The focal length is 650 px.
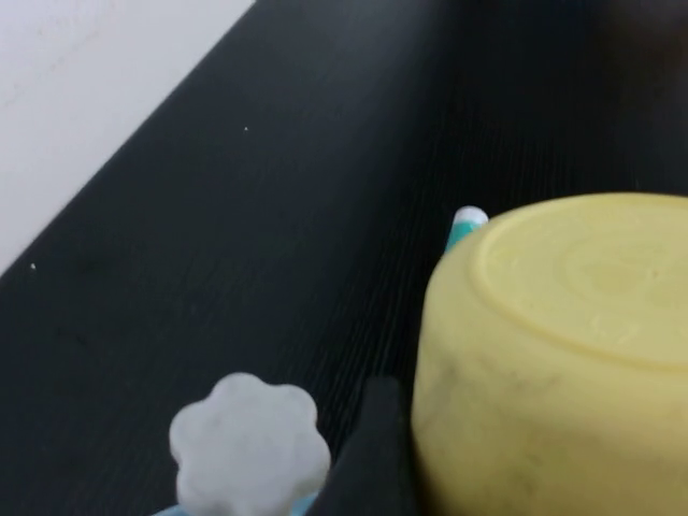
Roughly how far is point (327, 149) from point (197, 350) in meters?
0.196

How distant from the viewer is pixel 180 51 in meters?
0.472

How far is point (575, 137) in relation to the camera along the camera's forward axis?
493mm

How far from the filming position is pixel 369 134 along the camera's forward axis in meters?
0.483

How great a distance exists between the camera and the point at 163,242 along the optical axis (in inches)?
15.20

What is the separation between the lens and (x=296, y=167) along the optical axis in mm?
451

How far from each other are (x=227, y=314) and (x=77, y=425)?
0.302 ft

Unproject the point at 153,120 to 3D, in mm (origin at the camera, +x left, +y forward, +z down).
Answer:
(135, 460, -100)

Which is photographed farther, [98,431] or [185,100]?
[185,100]

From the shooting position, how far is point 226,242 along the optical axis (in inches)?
15.49

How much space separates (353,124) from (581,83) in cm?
21.0

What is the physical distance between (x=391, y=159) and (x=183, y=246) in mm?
163

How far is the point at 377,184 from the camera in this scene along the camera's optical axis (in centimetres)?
44.3

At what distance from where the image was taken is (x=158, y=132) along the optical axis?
18.02 inches

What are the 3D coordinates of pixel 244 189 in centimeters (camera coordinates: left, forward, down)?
(6.7, 43.1, -4.9)

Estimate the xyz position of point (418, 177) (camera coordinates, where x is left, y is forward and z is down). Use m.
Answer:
(-0.049, 0.446, -0.059)

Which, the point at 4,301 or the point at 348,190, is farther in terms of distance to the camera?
the point at 348,190

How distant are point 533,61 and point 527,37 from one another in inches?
2.02

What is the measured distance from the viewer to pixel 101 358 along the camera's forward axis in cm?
32.1

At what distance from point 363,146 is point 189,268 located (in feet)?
0.549

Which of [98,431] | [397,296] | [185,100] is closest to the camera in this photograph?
[98,431]

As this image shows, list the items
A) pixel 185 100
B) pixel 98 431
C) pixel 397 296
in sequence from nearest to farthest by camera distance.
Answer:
pixel 98 431 → pixel 397 296 → pixel 185 100

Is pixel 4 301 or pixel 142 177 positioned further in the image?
pixel 142 177
